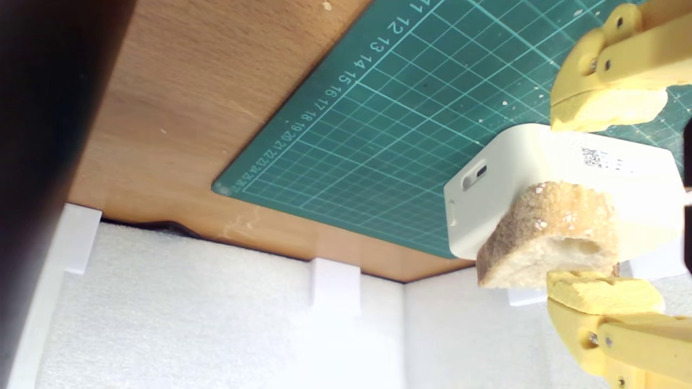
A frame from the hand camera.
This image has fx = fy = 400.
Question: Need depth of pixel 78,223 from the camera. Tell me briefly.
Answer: Approximately 41.6cm.

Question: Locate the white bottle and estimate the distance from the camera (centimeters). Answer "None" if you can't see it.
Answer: None

